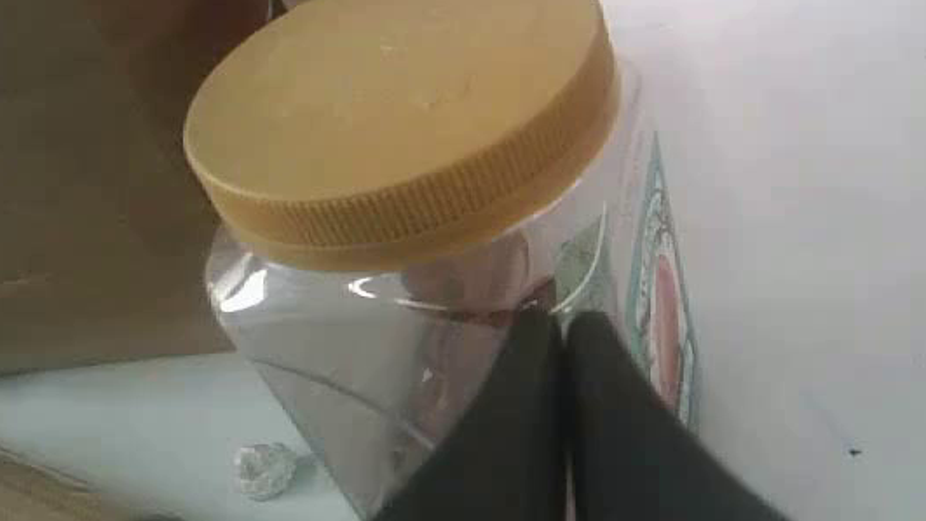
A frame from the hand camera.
Operator: If I jog the gripper right, will it be heading toward the tiny foil-wrapped ball at column 262, row 471?
[1] No
[2] Yes
Robot: 1
Operator: In the direction the gripper is pointing, would moving 0.3 meters take the fingertips beyond the tiny foil-wrapped ball at column 262, row 471?
[1] Yes
[2] No
Robot: 1
